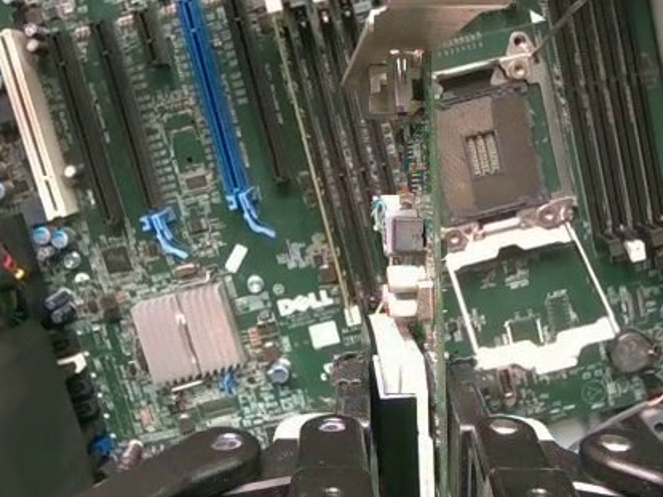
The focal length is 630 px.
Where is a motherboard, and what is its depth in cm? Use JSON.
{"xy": [222, 208], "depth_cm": 29.9}
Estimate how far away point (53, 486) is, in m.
0.257
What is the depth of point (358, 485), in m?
0.089
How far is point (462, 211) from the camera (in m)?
0.300
